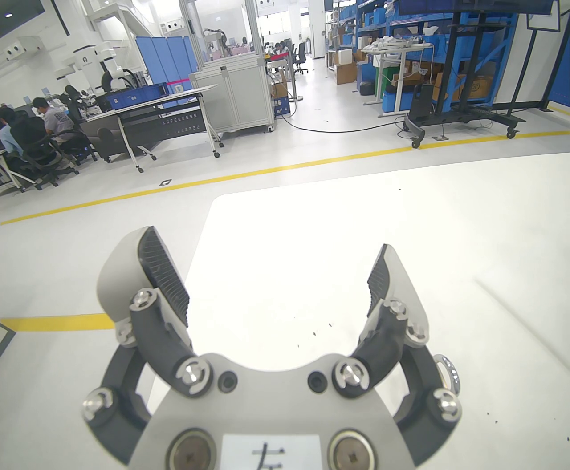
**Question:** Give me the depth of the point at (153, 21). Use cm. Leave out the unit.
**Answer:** 434.7

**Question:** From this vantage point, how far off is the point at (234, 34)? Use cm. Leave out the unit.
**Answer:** 252.9

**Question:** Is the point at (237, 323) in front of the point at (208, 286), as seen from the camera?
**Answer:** Yes

